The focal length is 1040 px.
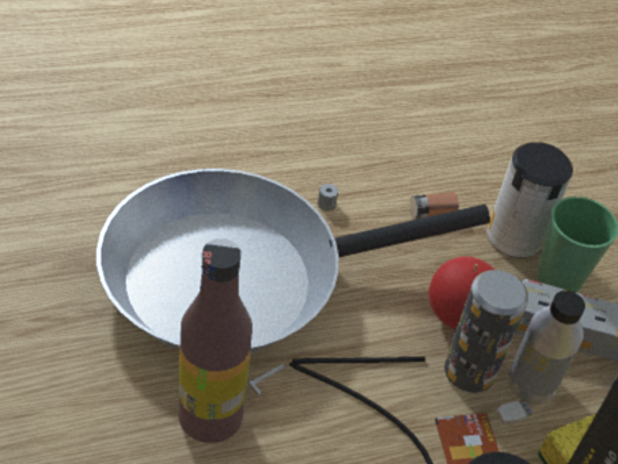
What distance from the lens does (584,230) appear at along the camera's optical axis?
3.639 feet

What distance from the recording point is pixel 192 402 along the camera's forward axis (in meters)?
0.910

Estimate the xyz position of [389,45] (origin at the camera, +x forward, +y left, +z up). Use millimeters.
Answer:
(1380, -107, 248)

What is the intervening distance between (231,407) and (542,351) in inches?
11.55

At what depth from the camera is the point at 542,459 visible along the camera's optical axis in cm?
97.0

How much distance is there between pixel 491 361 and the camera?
0.974 m

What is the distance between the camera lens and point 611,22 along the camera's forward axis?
1.476 m

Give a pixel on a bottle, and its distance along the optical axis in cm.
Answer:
(215, 349), 84.7 cm

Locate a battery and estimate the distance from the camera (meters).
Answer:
[433, 204], 1.156 meters

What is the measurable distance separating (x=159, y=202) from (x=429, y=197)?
29.8 cm

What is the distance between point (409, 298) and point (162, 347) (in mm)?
263

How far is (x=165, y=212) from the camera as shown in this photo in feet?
3.662

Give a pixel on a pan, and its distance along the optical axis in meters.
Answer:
[266, 234], 1.125 meters

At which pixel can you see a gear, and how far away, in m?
[328,197], 1.148 m

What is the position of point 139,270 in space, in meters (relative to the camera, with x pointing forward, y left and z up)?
(1.074, 0.174, -0.039)

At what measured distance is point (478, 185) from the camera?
1.218 m

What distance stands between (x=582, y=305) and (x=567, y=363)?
0.068 m

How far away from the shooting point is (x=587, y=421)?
37.90 inches
